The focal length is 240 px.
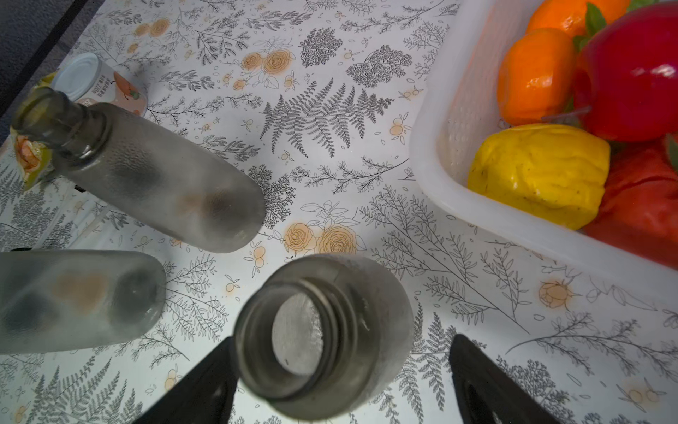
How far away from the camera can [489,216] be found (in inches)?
4.18

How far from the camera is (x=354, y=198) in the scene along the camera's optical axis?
235 mm

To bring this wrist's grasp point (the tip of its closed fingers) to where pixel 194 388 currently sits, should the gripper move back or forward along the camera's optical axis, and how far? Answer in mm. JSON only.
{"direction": "back", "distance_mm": 21}

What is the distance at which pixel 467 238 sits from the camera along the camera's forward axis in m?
0.202

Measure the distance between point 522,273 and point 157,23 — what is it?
0.615 meters

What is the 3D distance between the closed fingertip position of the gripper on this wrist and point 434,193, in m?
0.078

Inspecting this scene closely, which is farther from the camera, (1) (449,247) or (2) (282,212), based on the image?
(2) (282,212)

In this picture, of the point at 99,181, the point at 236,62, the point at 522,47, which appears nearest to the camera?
the point at 99,181

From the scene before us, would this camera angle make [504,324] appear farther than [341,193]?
No

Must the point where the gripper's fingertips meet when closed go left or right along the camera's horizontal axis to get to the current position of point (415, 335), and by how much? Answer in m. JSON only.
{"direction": "right", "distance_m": 0.058}

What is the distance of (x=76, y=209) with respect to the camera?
313 millimetres

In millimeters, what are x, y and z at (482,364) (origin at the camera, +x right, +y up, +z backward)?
(45, -45, -76)

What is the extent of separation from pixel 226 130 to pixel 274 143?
0.075 m

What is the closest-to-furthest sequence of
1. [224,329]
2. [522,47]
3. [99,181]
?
[99,181] → [522,47] → [224,329]

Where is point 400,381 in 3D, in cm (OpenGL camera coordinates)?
(4.5, -12.0, -18.2)

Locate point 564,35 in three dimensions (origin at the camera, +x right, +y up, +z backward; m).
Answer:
(0.158, 0.119, -0.169)

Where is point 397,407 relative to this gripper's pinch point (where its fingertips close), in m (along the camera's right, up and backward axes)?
(0.041, -0.084, -0.082)

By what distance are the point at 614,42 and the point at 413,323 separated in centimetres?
19.7

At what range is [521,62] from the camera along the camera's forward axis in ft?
0.576

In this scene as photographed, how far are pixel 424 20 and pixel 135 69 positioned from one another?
44.1 centimetres

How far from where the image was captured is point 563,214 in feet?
0.462

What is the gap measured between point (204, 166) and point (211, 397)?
0.480 ft

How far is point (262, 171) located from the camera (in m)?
0.267

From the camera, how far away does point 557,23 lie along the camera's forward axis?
18.3 cm

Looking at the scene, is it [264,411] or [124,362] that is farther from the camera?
[124,362]

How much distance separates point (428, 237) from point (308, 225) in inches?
4.47

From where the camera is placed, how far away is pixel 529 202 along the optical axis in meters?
0.143
